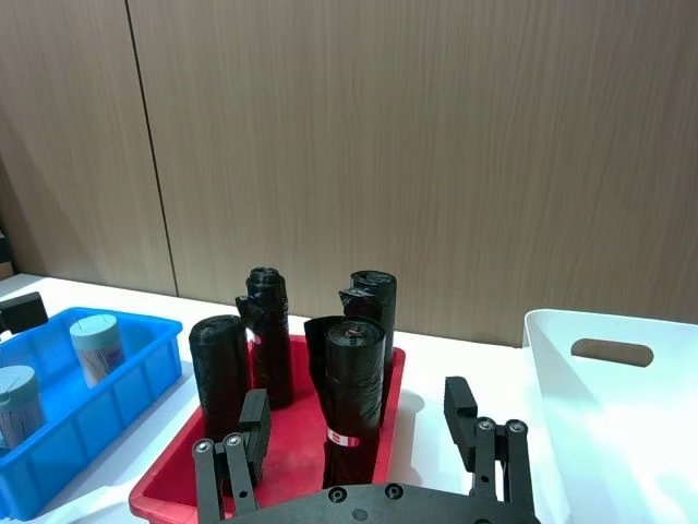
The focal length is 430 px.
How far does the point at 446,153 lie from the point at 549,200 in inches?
5.43

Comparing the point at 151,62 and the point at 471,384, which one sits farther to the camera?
the point at 151,62

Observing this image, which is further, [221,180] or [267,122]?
[221,180]

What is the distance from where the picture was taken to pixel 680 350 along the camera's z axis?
0.43 m

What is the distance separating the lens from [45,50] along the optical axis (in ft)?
2.18

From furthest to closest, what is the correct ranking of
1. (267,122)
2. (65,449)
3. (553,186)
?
(267,122), (553,186), (65,449)

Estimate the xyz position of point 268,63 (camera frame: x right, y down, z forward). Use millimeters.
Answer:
(-105, -266, 572)

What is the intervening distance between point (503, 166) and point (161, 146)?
1.658 ft

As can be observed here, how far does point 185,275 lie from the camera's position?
29.31 inches

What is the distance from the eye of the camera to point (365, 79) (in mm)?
541

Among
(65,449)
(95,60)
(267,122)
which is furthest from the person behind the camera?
(95,60)

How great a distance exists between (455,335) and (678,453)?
0.28 metres

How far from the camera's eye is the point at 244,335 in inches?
13.96

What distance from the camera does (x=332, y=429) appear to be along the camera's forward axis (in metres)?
0.35

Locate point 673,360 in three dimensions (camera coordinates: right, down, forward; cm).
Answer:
(33.7, 10.2, 43.9)

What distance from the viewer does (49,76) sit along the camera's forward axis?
680mm

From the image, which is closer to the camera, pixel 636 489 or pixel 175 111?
pixel 636 489

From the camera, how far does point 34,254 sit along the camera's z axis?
0.84m

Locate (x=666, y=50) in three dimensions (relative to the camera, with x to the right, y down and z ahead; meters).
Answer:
(0.329, -0.218, 0.439)

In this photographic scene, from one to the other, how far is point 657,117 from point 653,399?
304mm

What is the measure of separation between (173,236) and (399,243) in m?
0.38

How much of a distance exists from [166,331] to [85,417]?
13.3 centimetres

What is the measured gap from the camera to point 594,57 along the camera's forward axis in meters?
0.46
